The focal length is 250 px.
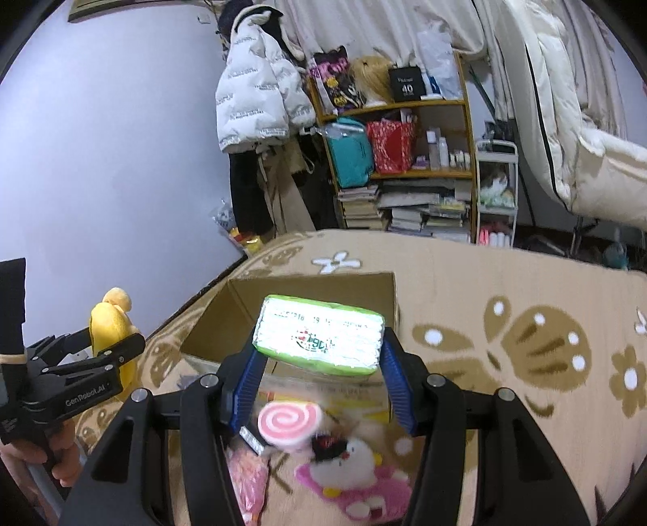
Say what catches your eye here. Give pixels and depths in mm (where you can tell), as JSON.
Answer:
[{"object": "pink swirl cushion", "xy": [289, 423], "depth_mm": 219}, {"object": "pink packet", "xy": [246, 481]}, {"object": "green tissue pack", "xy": [319, 340], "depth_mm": 100}, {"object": "yellow plush", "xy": [108, 323]}, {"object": "carpet", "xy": [505, 283], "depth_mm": 359}]

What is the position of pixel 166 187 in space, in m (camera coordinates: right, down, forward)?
(-0.791, -0.411, 1.038)

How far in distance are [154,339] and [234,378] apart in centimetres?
54.4

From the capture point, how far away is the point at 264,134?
0.853 metres

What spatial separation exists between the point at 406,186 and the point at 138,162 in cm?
132.6

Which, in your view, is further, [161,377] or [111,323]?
[161,377]

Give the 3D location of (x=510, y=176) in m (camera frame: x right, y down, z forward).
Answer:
(0.838, -0.408, 0.821)

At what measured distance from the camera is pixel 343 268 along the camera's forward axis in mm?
517

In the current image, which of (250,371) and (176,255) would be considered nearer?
(250,371)

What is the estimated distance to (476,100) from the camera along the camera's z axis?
84.4 cm

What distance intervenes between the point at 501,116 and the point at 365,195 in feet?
2.648

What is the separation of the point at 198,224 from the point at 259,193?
1.272ft

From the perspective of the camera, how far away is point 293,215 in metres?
1.287

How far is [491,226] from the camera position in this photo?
1.031 meters

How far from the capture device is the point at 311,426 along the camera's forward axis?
8.19 inches

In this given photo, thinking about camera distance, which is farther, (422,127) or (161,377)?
(422,127)

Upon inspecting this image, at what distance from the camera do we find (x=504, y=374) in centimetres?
23.4

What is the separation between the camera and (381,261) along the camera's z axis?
1.675 feet
